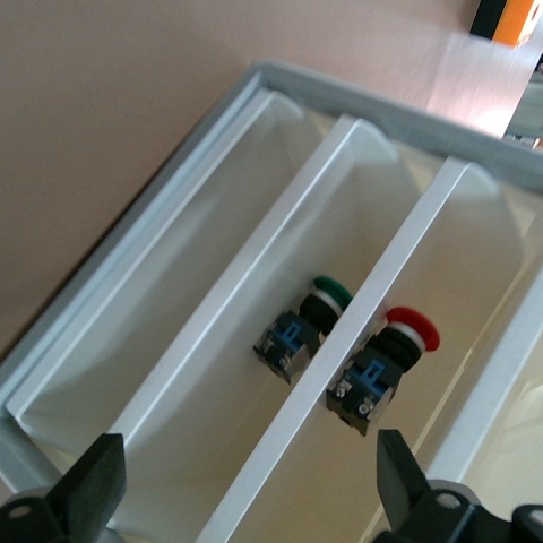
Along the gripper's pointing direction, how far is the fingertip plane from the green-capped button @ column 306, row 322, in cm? 16.3cm.
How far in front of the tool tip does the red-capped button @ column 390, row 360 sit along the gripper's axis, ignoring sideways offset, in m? 0.102m.
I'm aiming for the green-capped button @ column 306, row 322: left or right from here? Right.
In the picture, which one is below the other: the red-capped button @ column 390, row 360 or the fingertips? The fingertips.
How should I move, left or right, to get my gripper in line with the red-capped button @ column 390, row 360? Right.
